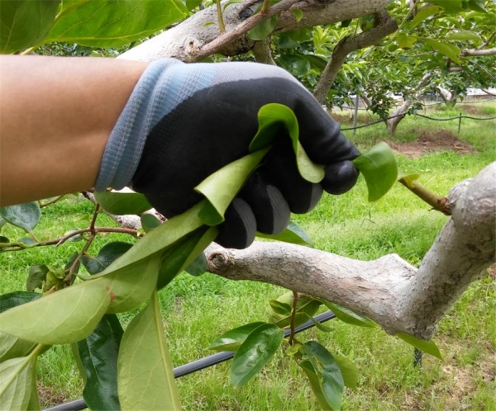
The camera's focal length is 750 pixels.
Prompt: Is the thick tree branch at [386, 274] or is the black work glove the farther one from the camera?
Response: The thick tree branch is farther.

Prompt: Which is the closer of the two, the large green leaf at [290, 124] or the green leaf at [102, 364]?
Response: The large green leaf, I think.

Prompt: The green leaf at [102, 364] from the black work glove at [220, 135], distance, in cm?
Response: That's roughly 21.1 centimetres.

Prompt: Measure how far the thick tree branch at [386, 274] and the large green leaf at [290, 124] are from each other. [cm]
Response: My estimate is 20.8 centimetres.

